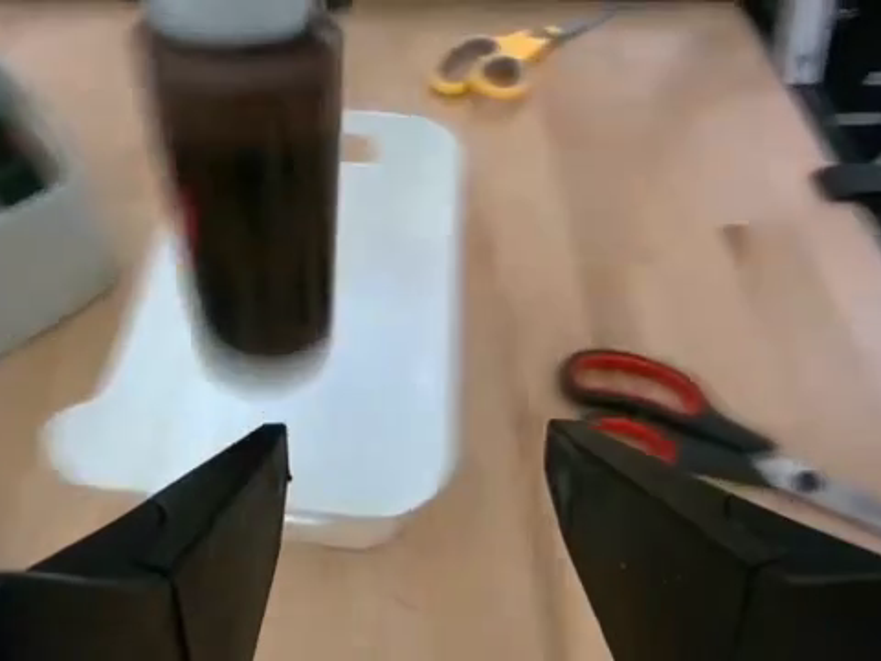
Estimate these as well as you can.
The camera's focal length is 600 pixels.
How far across, left or right, is the scissors seen at [676, 430] from the jaws? Report lengths in inches. A rough figure will do. Answer in JSON. Positive means right.
=> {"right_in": 6}
What forward distance along the approach axis separates the fingertips from the scissors seen at [676, 430]? Report lengths in inches. A rough figure will do. Answer in JSON.
=> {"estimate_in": 6}
